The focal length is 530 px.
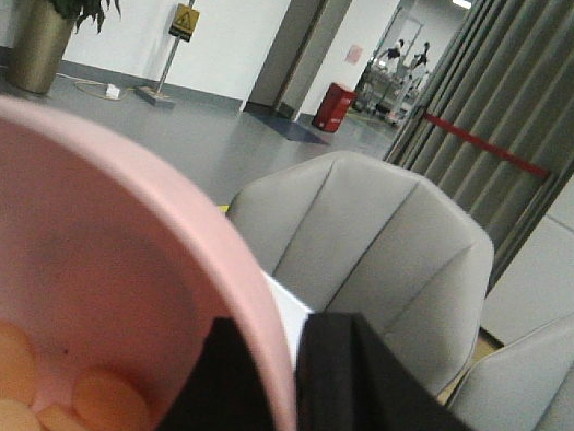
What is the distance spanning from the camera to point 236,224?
3.153 ft

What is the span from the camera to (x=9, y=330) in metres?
0.157

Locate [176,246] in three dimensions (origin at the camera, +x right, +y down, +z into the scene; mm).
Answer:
(-28, 8, 138)

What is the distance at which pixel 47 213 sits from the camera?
146 mm

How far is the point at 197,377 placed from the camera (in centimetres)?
9.8

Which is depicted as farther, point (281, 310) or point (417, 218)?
point (417, 218)

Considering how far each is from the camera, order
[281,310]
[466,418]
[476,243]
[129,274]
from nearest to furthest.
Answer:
[129,274] → [281,310] → [466,418] → [476,243]

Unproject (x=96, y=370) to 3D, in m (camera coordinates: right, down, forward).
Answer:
(-0.056, 0.046, 0.159)

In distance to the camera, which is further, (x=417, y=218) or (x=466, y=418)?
(x=417, y=218)

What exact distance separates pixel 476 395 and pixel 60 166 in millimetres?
779

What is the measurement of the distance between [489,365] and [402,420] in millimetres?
785

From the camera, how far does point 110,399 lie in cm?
15.4

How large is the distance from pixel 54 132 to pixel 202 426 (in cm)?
5.5

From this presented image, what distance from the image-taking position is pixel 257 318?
9.4 centimetres

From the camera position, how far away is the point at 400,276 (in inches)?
36.66

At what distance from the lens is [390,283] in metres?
0.937

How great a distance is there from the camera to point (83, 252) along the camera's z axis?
0.499ft

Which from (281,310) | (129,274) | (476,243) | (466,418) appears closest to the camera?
(129,274)

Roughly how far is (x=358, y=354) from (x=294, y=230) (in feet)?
2.937

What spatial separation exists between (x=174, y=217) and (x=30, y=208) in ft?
0.250

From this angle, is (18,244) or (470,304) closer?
(18,244)

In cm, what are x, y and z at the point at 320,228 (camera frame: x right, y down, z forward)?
(6.3, 2.3, 99.4)

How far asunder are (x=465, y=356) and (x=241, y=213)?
17.13 inches
